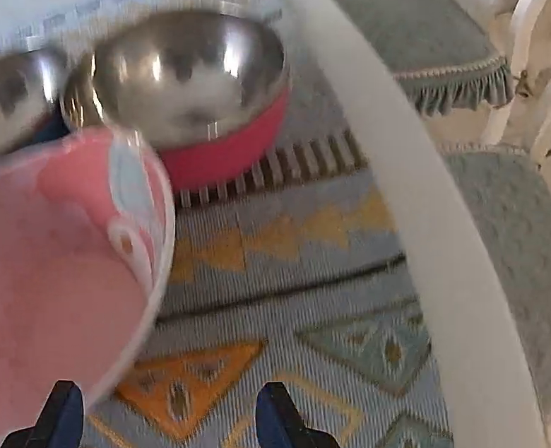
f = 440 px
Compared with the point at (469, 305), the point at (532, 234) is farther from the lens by 32.1 centimetres.
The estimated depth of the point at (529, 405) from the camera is 16.0 centimetres.
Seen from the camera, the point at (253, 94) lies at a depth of 19.4 centimetres.
